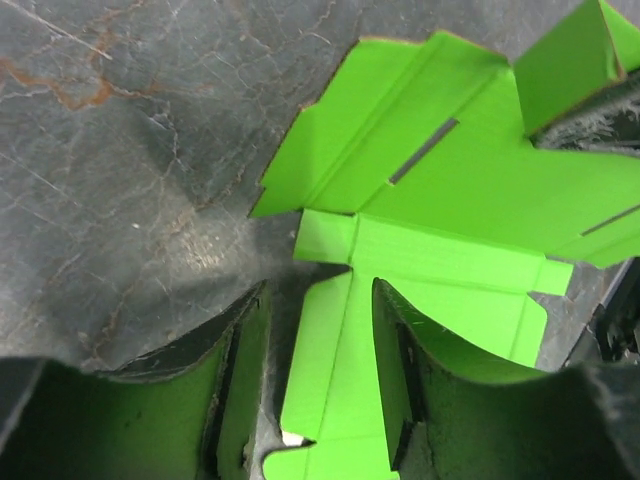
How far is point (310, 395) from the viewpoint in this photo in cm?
17.0

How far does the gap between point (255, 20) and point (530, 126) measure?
12.2 cm

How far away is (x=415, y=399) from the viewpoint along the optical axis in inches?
3.26

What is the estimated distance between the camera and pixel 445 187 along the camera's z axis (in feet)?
0.495

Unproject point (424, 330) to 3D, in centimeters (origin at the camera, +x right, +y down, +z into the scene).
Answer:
(2.4, 2.2, 9.6)

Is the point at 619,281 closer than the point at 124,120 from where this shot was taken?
No

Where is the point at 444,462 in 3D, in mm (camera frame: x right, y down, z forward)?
(21, 39, 68)

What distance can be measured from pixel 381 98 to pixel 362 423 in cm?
14.7

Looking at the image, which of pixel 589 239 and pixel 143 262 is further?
pixel 589 239

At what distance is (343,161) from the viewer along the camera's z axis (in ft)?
0.411

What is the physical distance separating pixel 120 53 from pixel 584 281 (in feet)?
1.230

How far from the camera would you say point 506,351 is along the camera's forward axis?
0.727ft

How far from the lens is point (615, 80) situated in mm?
79

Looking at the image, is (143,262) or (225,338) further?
(143,262)

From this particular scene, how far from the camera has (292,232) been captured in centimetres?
17.2

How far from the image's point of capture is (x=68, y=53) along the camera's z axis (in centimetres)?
12.4

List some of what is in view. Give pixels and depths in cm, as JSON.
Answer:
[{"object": "paper box", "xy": [450, 190], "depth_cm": 15.3}]

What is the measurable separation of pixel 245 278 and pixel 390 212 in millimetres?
65
